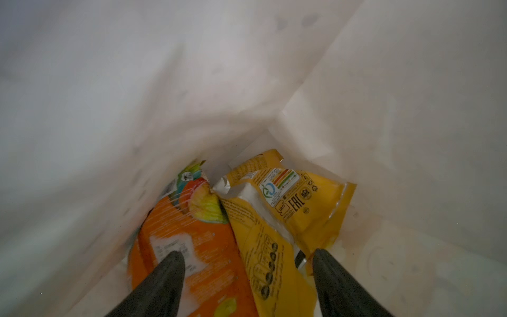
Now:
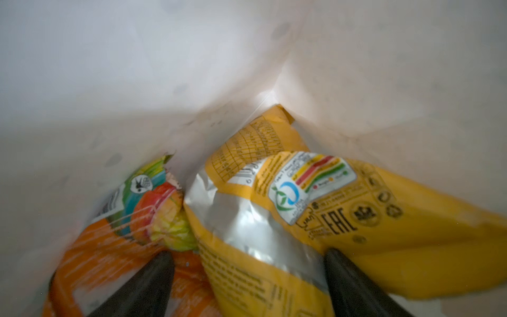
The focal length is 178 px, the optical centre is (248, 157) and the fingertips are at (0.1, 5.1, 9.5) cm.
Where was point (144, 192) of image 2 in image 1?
[188, 180]
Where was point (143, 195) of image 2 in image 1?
[187, 182]
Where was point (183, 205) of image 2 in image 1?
[210, 191]
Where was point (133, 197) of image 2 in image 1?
[182, 183]
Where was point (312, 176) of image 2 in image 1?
[281, 180]
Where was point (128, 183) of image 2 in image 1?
[180, 176]
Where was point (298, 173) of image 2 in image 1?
[274, 178]
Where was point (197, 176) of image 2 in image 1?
[221, 178]
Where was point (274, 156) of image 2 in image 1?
[262, 170]
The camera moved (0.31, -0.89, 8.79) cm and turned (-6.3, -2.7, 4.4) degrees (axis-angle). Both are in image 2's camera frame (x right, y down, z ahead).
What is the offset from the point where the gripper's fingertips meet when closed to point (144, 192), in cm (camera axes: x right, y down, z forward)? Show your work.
Match in image 1: (188, 180)
Lens distortion: small
Without the rotation = (188, 180) rotated by (6.3, 2.7, -4.4) degrees = (199, 164)
Disparity in x = 199 - 144 = 55 px
Pixels from centre = 199 - 248 = -49 px
Depth = (focal length * move right - pixels from centre * move ahead) / disparity = (178 * 0.31 - (-49) * 8.79) / 55 = (55.18 - (-430.71)) / 55 = 485.89 / 55 = 8.8 cm
Right of the camera = (x - centre x) * depth / focal length = (144 - 248) * 8.8 / 178 = -5.1 cm
Down from the camera = (y - centre y) * depth / focal length = (192 - 157) * 8.8 / 178 = 1.7 cm
From the fingertips = (right, down, depth) - fingertips = (-5.1, 1.7, 8.8) - (0.1, 5.1, 9.5) = (-5.2, -3.4, -0.7) cm
Would the fingertips close on that exact spot? no
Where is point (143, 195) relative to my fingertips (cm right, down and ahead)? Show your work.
Match in image 1: (187, 182)
Lens distortion: small
Without the rotation = (187, 182) rotated by (6.3, 2.7, -4.4) degrees = (198, 166)
Disparity in x = 198 - 143 = 55 px
Pixels from centre = 198 - 248 = -50 px
Depth = (focal length * move right - pixels from centre * move ahead) / disparity = (178 * 0.31 - (-50) * 8.79) / 55 = (55.18 - (-439.5)) / 55 = 494.68 / 55 = 9.0 cm
Right of the camera = (x - centre x) * depth / focal length = (143 - 248) * 9.0 / 178 = -5.3 cm
Down from the camera = (y - centre y) * depth / focal length = (195 - 157) * 9.0 / 178 = 1.9 cm
From the fingertips = (right, down, depth) - fingertips = (-5.3, 1.9, 9.0) - (0.1, 5.1, 9.5) = (-5.4, -3.2, -0.5) cm
Would the fingertips close on that exact spot? no
